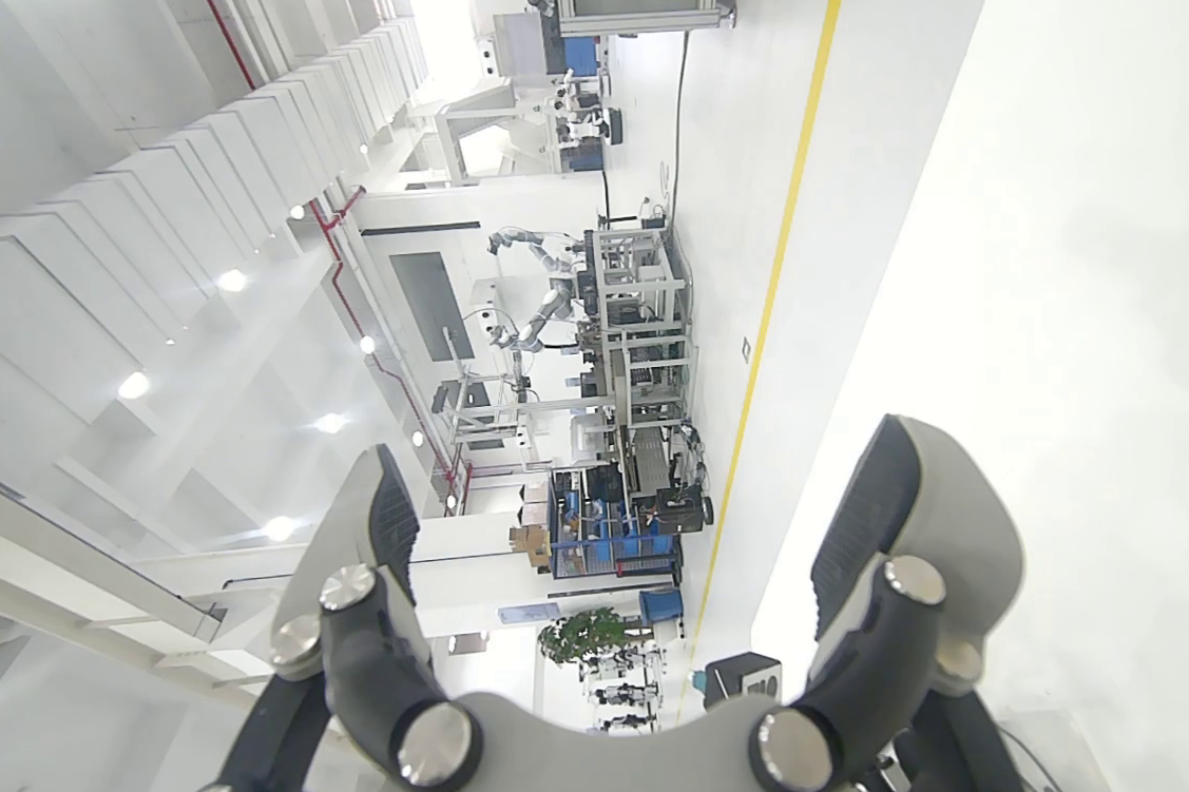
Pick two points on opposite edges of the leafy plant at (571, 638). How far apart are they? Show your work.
Actual span ~ 109.1 cm
Endpoints: (540, 650), (623, 620)
Apparent span = sqrt((623 - 540)**2 + (650 - 620)**2) = 88 px
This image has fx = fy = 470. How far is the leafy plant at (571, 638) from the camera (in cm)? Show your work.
Depth = focal length * actual span / apparent span = 470 * 109.1 / 88 = 582.7 cm
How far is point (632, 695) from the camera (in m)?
6.351
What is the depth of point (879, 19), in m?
1.387
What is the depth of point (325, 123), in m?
4.430
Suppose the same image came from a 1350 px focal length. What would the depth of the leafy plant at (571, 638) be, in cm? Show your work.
Depth = focal length * actual span / apparent span = 1350 * 109.1 / 88 = 1673.7 cm
